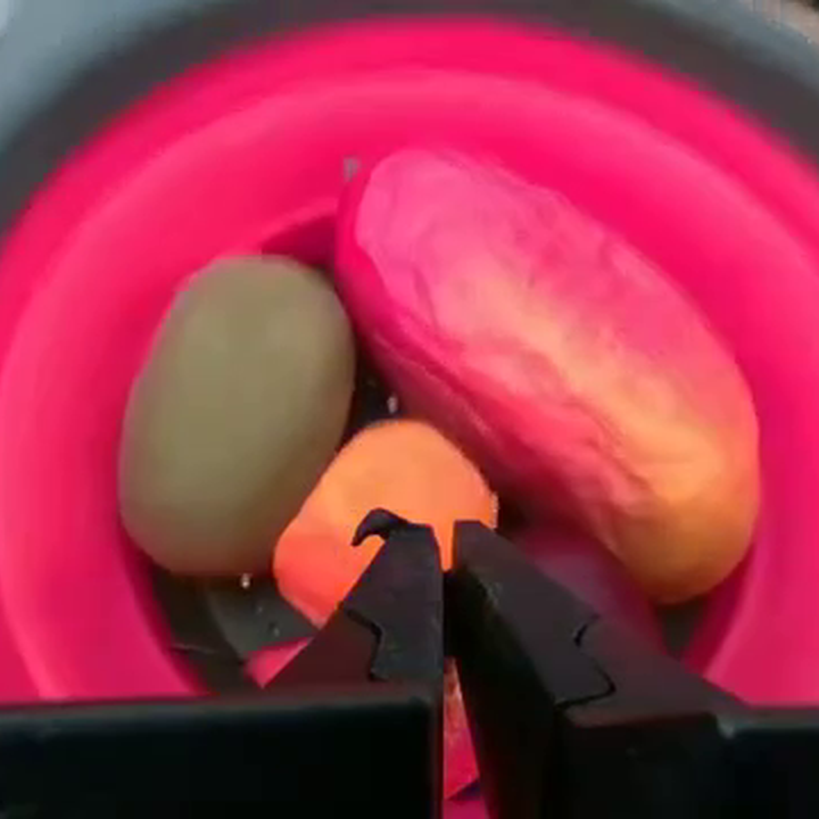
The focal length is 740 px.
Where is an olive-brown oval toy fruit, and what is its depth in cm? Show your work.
Location: (246, 378)
Opposite edges: (159, 565), (307, 270)
Apparent size = √((307 − 159)² + (565 − 270)²) = 330 px
Real size ≈ 6.9 cm
Distance = focal length × real size ÷ apparent size = 740 × 6.9 ÷ 330 = 15.5 cm
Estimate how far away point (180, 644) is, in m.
0.153
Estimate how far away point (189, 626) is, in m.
0.161
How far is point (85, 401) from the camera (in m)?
0.150
